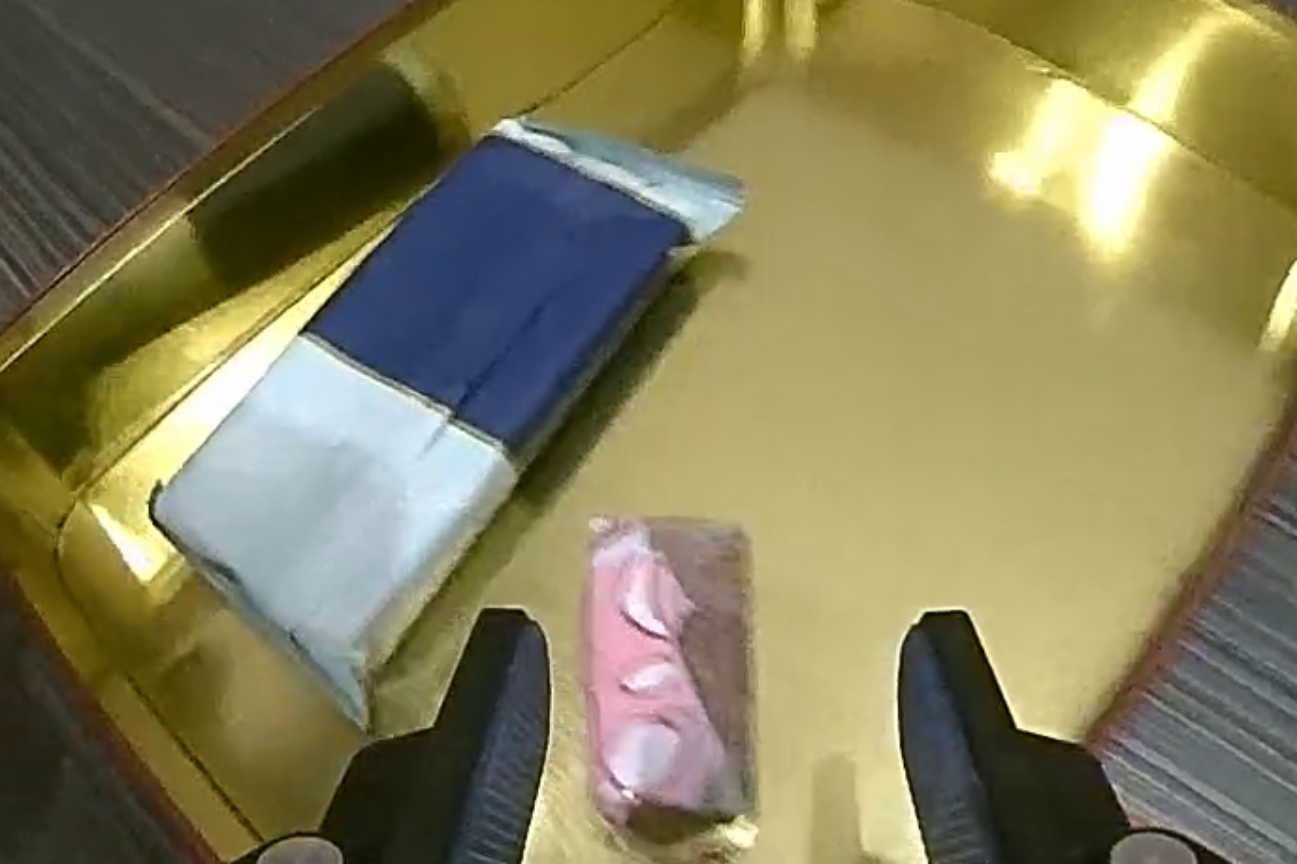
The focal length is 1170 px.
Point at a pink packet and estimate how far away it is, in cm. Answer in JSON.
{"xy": [667, 618], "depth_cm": 15.9}
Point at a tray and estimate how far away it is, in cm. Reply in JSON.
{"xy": [1032, 279], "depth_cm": 22.8}
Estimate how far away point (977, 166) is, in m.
0.246
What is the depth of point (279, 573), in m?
0.180
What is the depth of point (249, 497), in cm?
18.7
